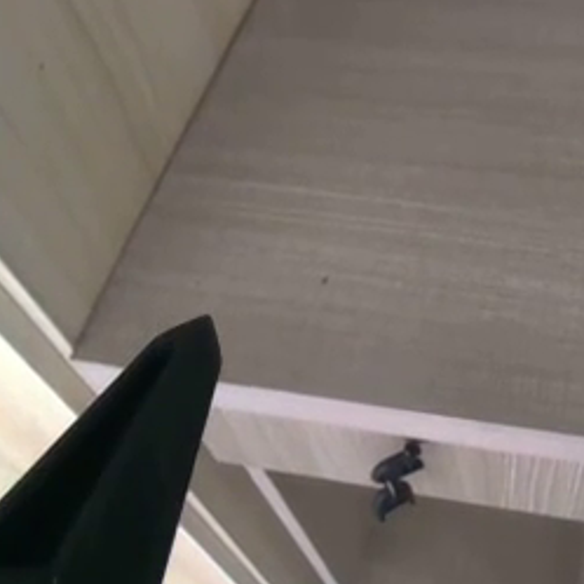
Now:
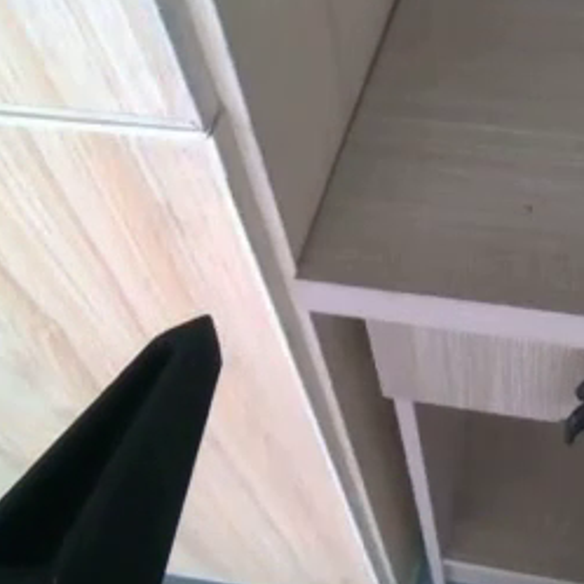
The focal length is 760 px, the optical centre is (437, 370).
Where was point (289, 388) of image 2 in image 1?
hidden
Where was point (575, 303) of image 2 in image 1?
[354, 388]
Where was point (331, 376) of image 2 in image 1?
hidden
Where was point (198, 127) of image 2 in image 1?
out of view
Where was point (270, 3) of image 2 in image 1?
out of view
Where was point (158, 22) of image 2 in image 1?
out of view
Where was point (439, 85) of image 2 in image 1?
[258, 142]
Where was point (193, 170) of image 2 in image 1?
out of view
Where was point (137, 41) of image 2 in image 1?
out of view
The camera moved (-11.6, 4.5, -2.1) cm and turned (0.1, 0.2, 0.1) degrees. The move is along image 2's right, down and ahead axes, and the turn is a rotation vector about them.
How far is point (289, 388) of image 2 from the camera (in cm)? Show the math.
Match in image 1: hidden, so can't triangulate
Depth by eye ≈ 49.7 cm
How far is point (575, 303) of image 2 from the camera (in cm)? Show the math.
Match in image 1: (354, 388)
Lens distortion: small
Corrected for the turn = (354, 388) rotated by (-0.1, -0.2, -0.1) degrees = (351, 389)
Shift in x = 351 - 575 = -224 px
Pixels from centre = 351 - 437 = -86 px
Depth = (focal length × move right - pixels from centre × move ahead) / shift = (760 × (-11.6) - (-86) × (-2.1)) / (-224) = (-8816 - 180.6) / (-224) = -8996.6 / (-224) = 40.2 cm
